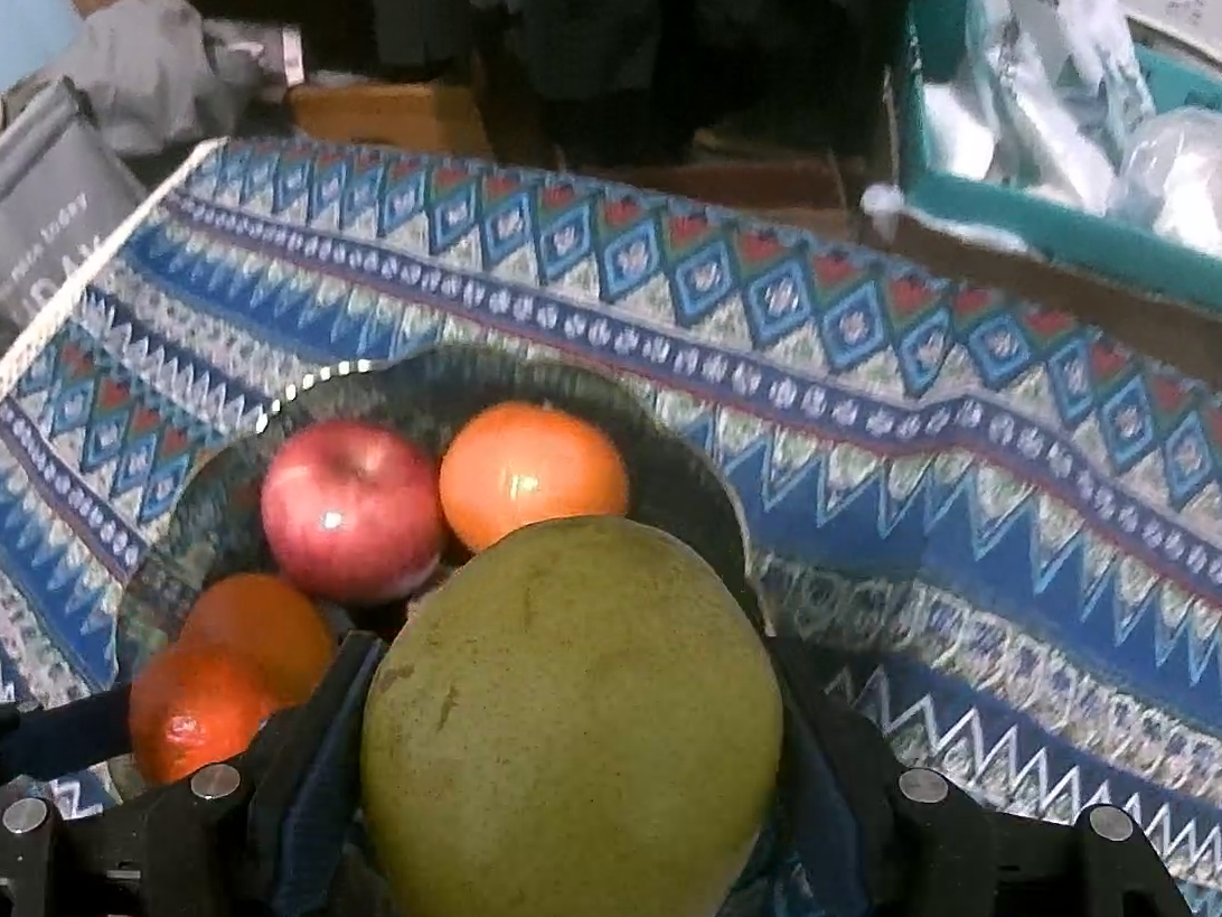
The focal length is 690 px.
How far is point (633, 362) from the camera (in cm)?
29.9
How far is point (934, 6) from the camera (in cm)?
39.3
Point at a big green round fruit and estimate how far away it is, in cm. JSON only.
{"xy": [575, 718], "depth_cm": 7.7}
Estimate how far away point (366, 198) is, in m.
0.373
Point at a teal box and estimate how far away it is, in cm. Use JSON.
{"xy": [1110, 243], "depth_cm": 30.4}
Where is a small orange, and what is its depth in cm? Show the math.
Pixel: (519, 465)
Edge pixels: (440, 490), (614, 445)
Apparent size = sqrt((614 - 440)**2 + (490 - 445)**2) = 180 px
True size ~ 6.0 cm
Distance from the camera = focal length * true size / apparent size = 690 * 6.0 / 180 = 23.0 cm
